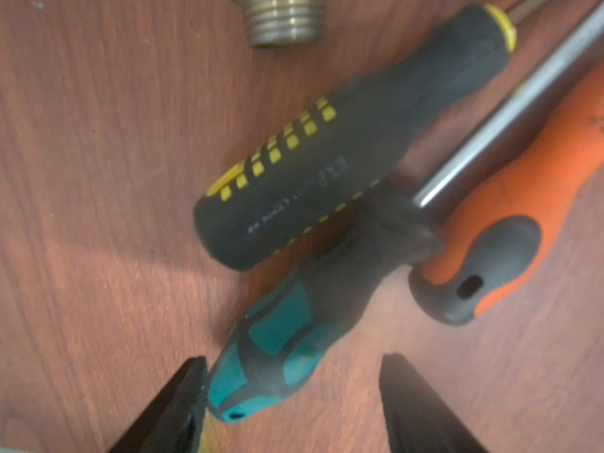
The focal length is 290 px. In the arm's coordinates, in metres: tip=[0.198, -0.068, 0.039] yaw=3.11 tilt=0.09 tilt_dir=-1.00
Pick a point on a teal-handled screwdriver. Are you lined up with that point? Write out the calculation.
Teal-handled screwdriver: at (283, 332)
Where the gripper would land: (298, 359)
Error right in the image ≈ -0.004 m
Error up in the image ≈ 0.008 m
Image right, in the arm's axes = (cos(yaw), sin(yaw)) = (cos(3.11), sin(3.11)) = (-1.000, 0.032)
Image up, in the arm's axes = (-sin(yaw), cos(yaw)) = (-0.032, -1.000)
Move = error right × image right + error up × image up = -0.004 × (-1.000, 0.032) + 0.008 × (-0.032, -1.000) = (0.004, -0.008) m
Target = tip + move = (0.198, -0.068) + (0.004, -0.008) = (0.202, -0.076) m
Distance to move = √(0.004² + (-0.008)²) = 0.009 m
Lined up (within 0.02 m)? 0.009 < 0.02, so yes
